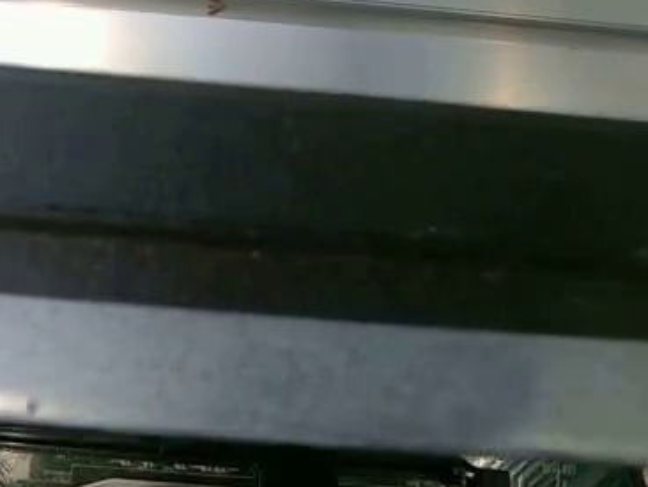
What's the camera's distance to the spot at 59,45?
That's 21 cm.

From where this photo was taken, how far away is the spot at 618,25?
Somewhere near 23 cm.

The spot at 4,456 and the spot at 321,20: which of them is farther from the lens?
The spot at 321,20 is further away.

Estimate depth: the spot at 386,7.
Looks like 22 cm.

